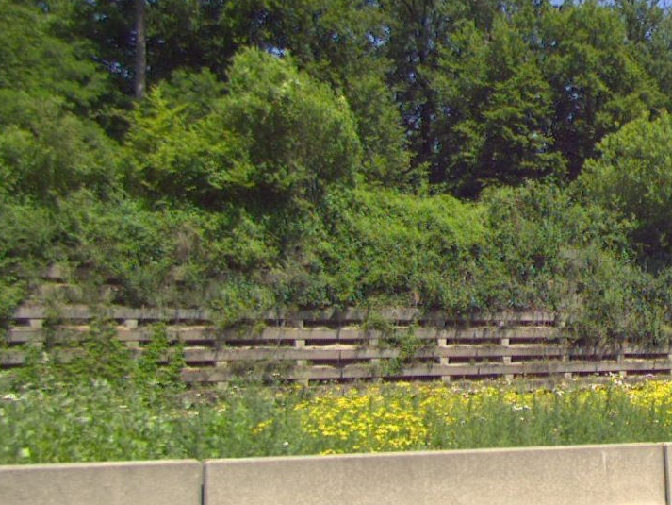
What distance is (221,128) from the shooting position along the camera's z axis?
30362 mm

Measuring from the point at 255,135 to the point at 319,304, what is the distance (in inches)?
217

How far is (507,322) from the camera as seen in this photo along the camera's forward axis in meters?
32.2

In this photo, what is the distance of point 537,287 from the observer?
33.1m

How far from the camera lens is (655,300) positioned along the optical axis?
3456 cm

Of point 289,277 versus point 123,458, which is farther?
point 289,277

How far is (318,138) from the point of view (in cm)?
3103

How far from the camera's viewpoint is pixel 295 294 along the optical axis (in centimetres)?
2998

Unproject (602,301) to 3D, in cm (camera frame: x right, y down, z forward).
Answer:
(978, 167, 3340)

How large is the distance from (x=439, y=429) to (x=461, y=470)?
0.66 m

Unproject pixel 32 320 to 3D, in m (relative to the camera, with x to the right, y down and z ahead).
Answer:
(-7.99, 1.88, 27.81)

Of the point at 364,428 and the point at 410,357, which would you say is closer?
the point at 364,428

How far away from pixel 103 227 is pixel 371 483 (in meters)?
24.1

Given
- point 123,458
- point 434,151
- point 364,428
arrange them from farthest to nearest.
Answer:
point 434,151 → point 364,428 → point 123,458

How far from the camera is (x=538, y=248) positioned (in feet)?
110

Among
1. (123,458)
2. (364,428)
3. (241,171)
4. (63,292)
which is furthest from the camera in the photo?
(241,171)

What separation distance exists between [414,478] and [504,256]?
27201 mm

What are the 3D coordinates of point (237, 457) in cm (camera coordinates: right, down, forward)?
(-60, 122, 596)

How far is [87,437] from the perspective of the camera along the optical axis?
6.46 metres

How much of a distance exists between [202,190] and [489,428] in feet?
82.9

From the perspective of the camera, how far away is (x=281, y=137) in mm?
30740

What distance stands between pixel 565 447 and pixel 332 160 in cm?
2545

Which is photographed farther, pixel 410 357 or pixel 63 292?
pixel 410 357
